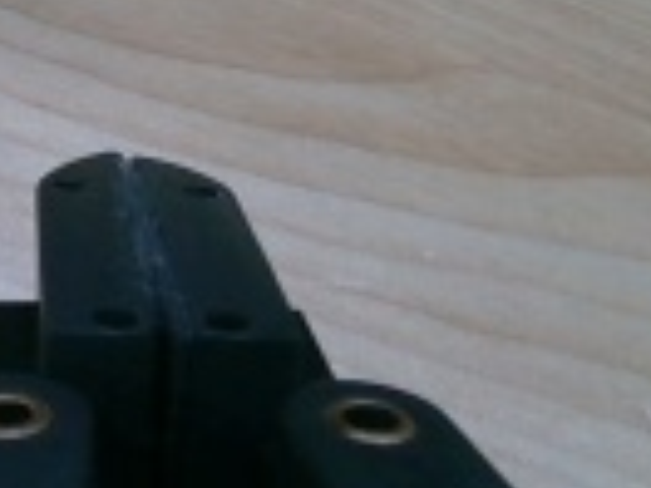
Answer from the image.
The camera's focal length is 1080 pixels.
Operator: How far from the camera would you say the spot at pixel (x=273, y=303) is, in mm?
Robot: 85
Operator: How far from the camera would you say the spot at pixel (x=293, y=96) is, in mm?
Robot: 192
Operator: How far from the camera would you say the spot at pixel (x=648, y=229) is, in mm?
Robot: 185
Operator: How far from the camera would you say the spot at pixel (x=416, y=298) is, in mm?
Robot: 170
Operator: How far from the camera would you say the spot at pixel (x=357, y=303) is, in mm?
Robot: 168
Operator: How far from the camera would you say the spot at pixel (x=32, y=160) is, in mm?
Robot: 176
